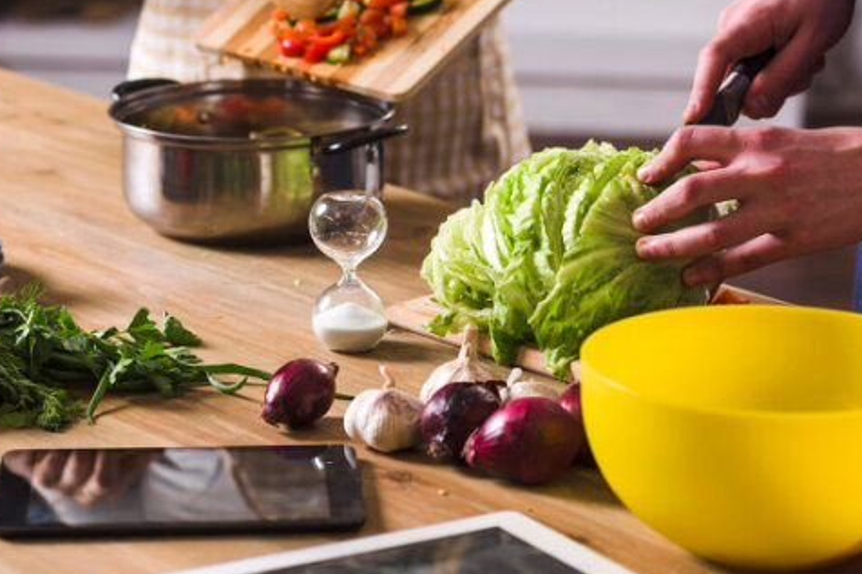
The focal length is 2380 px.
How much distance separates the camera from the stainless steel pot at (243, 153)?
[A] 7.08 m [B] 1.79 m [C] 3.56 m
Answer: B
